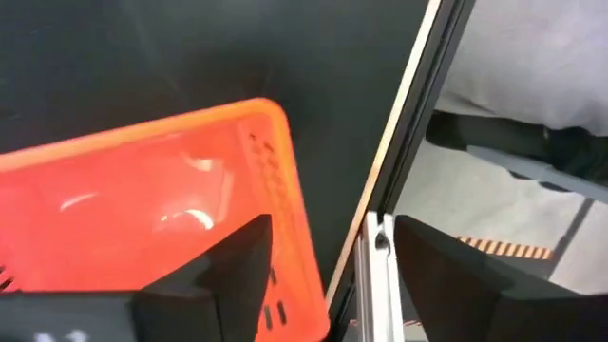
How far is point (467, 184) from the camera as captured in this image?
3.233ft

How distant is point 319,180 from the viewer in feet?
0.637

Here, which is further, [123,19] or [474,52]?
[474,52]

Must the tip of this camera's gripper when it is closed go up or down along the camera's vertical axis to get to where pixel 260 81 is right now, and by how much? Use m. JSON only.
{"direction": "up", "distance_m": 0.068}

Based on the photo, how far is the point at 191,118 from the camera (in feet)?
0.402

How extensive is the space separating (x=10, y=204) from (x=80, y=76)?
0.238ft

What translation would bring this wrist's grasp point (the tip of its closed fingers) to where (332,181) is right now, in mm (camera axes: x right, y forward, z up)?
(6, 87, 14)

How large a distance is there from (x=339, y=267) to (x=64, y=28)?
0.201 m

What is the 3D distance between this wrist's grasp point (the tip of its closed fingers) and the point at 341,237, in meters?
0.109

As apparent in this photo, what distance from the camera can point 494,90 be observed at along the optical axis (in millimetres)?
370

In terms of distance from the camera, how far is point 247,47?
155mm

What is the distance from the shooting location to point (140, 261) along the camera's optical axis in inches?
6.94

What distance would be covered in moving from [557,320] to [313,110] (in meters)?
0.147

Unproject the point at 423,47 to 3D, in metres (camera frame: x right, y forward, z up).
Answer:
(0.068, 0.177, 0.074)

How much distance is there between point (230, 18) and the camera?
14.8cm

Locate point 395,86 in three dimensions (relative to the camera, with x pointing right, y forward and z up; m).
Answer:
(0.053, 0.184, 0.052)

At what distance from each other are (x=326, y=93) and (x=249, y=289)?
12.5 cm

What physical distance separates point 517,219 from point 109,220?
1.308m

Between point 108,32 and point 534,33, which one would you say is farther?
point 534,33

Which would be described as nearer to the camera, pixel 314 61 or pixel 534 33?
pixel 314 61

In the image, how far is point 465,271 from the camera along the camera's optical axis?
67mm

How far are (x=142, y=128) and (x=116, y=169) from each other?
5.2 cm

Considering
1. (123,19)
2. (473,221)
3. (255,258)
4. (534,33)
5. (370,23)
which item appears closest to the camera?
(255,258)

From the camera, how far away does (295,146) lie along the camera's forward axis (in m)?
0.182

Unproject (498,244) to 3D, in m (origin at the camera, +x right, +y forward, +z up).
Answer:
(0.716, 1.140, -0.264)

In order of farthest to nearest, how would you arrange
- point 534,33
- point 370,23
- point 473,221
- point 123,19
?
point 473,221 > point 534,33 > point 370,23 > point 123,19

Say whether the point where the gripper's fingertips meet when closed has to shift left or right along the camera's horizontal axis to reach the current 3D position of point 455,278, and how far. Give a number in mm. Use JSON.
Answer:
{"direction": "right", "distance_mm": 24}
